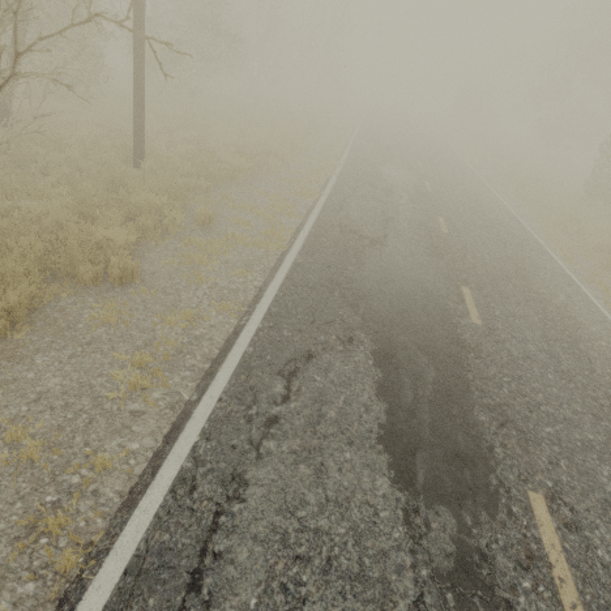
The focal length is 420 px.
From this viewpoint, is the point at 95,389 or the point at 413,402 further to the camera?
the point at 413,402

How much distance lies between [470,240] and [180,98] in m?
16.9

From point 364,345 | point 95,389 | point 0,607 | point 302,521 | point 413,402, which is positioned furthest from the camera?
point 364,345

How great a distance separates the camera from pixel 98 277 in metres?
6.47

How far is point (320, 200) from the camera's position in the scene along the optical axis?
1211 centimetres

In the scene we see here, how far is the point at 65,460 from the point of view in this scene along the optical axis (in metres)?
3.95

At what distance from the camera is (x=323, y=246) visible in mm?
9136

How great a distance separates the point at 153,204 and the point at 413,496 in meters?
6.95

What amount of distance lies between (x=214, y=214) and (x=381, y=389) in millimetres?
5617

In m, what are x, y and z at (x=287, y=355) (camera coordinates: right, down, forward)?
(-0.23, 0.67, 5.62)

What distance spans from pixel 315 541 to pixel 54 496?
225 centimetres

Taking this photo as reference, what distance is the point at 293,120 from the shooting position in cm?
2192

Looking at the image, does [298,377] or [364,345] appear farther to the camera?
[364,345]

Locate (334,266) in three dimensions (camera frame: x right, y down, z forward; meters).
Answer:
(0.59, -0.78, 8.30)

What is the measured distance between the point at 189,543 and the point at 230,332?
121 inches

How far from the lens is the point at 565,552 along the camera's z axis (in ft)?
12.7

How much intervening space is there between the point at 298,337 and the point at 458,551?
10.6 ft

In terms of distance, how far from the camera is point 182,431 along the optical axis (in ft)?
14.1

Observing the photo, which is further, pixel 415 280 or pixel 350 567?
pixel 415 280

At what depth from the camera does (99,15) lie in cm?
406

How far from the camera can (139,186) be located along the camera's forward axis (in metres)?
9.20

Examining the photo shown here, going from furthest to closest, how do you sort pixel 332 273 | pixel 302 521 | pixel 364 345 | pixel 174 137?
pixel 174 137 → pixel 332 273 → pixel 364 345 → pixel 302 521

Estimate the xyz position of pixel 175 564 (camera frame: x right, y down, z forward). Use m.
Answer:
(-0.98, 1.96, 3.22)
